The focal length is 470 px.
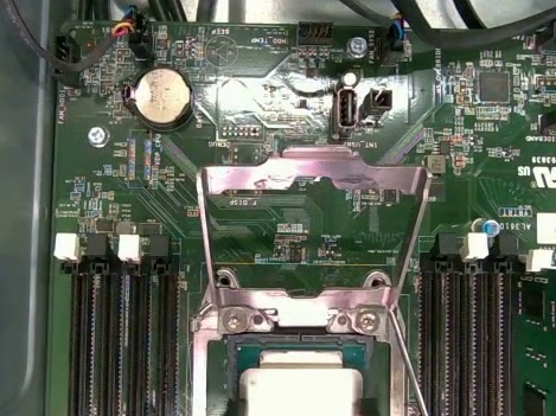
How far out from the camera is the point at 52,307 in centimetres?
16.4

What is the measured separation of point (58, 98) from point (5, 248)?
0.060m

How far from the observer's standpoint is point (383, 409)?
0.166 m

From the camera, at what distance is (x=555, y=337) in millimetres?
144

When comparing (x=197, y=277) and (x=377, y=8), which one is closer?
(x=197, y=277)

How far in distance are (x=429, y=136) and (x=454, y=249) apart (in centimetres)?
4.5

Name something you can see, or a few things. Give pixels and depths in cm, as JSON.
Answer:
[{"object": "cpu", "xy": [299, 414], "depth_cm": 15.7}]

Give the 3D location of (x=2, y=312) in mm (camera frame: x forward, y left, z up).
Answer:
(141, 84, -32)

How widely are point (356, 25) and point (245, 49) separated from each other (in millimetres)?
42

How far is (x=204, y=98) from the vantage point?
0.571 feet

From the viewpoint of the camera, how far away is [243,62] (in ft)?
0.576

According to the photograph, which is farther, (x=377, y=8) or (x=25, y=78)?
(x=377, y=8)

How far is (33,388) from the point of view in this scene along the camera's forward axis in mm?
158

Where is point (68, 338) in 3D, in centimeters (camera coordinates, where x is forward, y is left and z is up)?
(16.3, 7.4, -4.6)

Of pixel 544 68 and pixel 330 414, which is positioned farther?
pixel 544 68

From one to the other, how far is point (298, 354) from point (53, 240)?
0.096 m

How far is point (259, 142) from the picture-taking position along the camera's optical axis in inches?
6.83

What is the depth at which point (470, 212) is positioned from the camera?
0.174 meters
